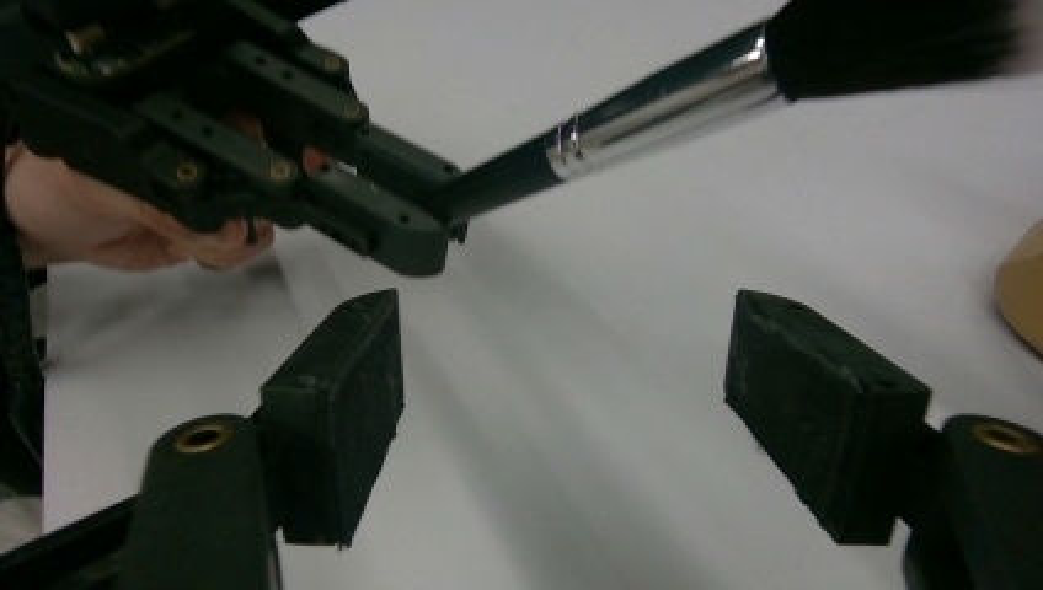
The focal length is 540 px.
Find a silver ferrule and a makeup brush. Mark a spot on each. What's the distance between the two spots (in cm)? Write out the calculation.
Silver ferrule: at (714, 87), depth ≈ 8.4 cm
Makeup brush: at (835, 47), depth ≈ 6.9 cm
Difference across the image ≈ 1.1 cm
Depth difference = 8.4 − 6.9 = 1.5 cm
Straight-line distance = √(difference across the image² + depth difference²) = √(1.1² + 1.5²) = 1.9 cm
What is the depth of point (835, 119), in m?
0.252
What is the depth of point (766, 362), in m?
0.087
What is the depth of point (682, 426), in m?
0.176
